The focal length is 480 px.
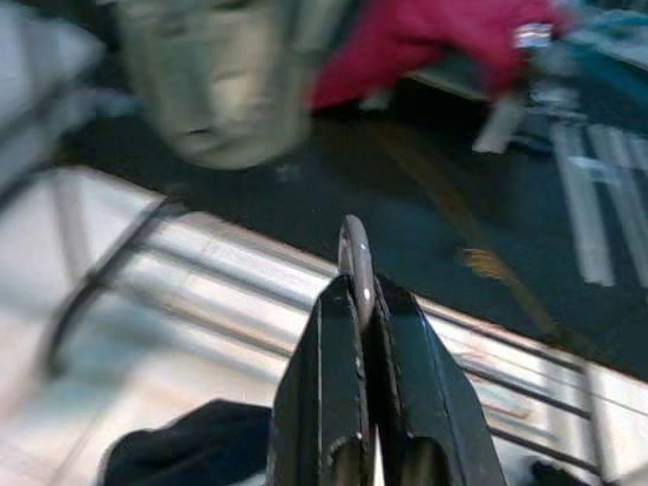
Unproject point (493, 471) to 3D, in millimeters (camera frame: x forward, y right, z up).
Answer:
(64, 23, -30)

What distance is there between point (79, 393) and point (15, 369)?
122 millimetres

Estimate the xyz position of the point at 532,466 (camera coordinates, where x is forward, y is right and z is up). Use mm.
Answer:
(913, 394, -421)

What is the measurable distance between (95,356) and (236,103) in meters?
0.64

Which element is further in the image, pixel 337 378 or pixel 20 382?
pixel 20 382

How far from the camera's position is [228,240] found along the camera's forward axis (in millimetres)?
1161

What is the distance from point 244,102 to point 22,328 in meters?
0.70

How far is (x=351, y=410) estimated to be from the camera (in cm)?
6.7

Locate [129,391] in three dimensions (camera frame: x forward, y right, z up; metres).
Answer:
(0.879, -0.355, -0.271)

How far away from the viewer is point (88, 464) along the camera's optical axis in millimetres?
801

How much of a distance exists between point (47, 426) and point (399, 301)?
929 millimetres

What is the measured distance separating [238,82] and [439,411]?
471 millimetres

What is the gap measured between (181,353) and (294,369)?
931mm

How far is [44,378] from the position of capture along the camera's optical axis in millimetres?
858

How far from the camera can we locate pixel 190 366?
93.2 centimetres

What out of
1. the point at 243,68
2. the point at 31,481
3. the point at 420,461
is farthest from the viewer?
the point at 31,481

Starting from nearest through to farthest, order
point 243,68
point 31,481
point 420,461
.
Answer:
point 420,461 → point 243,68 → point 31,481

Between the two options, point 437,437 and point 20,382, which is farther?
point 20,382

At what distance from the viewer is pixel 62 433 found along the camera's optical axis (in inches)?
32.20

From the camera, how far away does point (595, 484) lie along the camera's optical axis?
0.85 meters

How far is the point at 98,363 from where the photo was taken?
2.939ft

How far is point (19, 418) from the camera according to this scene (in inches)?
32.17
